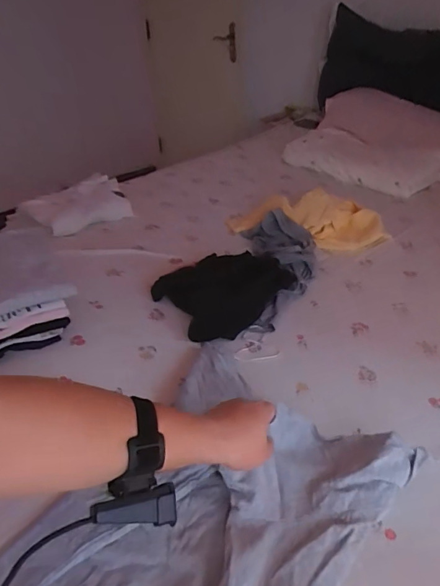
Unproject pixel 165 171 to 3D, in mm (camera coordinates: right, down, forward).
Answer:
(-174, -392, 1381)

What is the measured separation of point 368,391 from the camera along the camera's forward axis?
25.49 inches

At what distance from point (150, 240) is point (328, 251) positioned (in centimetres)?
42.5

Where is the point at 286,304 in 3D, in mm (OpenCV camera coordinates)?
(126, 22, 815)

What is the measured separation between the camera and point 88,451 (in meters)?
0.357

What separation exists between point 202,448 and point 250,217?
2.415 ft

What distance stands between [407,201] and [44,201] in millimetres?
972

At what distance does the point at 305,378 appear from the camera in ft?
2.219

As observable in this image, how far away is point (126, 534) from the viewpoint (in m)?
0.462

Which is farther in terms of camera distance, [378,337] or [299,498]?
[378,337]

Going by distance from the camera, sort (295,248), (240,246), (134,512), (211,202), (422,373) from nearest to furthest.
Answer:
(134,512) < (422,373) < (295,248) < (240,246) < (211,202)

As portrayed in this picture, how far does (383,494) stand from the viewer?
18.57 inches

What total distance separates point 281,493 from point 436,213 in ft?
3.094

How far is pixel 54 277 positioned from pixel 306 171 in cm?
93.2

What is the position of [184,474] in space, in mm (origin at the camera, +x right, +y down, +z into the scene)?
(-42, 215, 510)

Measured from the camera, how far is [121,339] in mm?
736

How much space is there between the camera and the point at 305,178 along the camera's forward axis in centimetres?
136.7

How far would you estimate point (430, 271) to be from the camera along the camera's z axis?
91.8cm

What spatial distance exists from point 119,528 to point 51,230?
2.413 feet

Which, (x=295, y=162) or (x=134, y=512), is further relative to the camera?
(x=295, y=162)

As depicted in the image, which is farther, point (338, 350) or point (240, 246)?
point (240, 246)

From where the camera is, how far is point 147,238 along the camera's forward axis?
1.041m

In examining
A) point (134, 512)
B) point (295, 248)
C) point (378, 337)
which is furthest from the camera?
point (295, 248)
